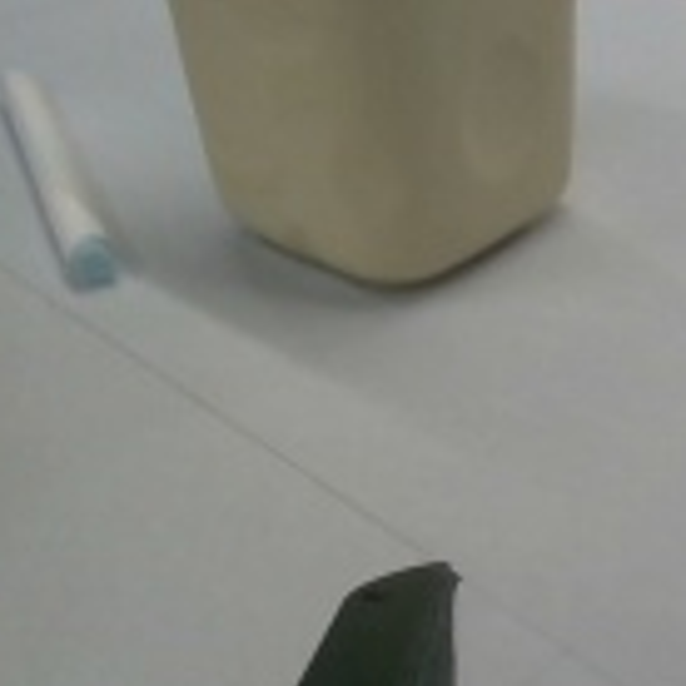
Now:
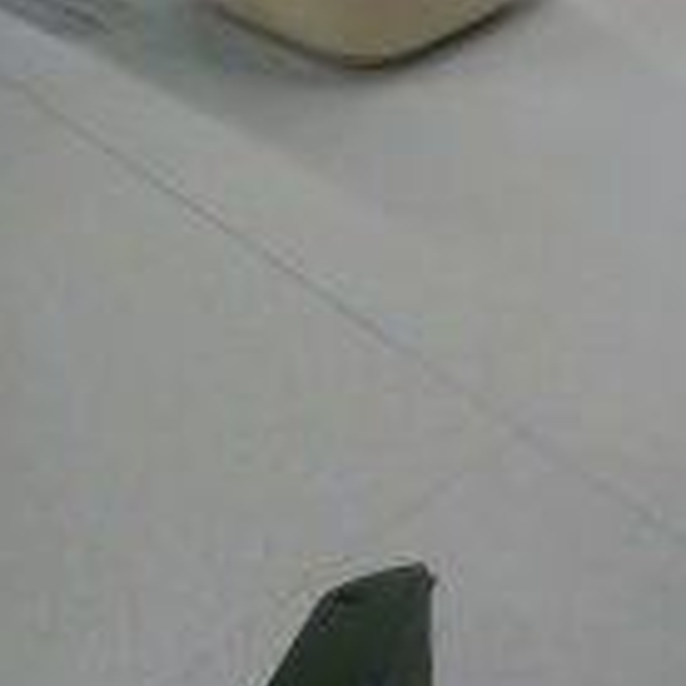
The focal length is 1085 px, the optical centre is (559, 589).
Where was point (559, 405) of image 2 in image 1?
[598, 619]
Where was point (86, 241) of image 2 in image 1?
[150, 470]
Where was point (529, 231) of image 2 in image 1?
[560, 445]
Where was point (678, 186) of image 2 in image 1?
out of view
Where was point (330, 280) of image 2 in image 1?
[377, 501]
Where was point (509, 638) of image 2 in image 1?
out of view
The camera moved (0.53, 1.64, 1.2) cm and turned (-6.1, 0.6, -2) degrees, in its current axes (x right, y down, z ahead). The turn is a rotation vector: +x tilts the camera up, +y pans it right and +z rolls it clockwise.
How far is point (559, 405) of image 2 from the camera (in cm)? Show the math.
Same point in image 1: (598, 619)
Lens distortion: small
With the camera's turn undone = (598, 619) rotated by (6.1, -0.6, 2) degrees = (588, 504)
Shift in y = 504 − 405 = 99 px
Pixels from centre = 504 − 589 = -85 px
Depth = (focal length × move down − pixels from centre × move ahead) ÷ shift = (1085 × 1.64 − (-85) × 1.2) ÷ 99 = (1779.4 − (-102)) ÷ 99 = 1881.4 ÷ 99 = 19.0 cm
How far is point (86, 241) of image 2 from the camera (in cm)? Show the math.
Same point in image 1: (150, 470)
Lens distortion: small
With the camera's turn undone = (150, 470) rotated by (6.1, -0.6, 2) degrees = (136, 336)
Shift in y = 336 − 241 = 95 px
Pixels from centre = 336 − 589 = -253 px
Depth = (focal length × move down − pixels from centre × move ahead) ÷ shift = (1085 × 1.64 − (-253) × 1.2) ÷ 95 = (1779.4 − (-303.6)) ÷ 95 = 2083 ÷ 95 = 21.9 cm
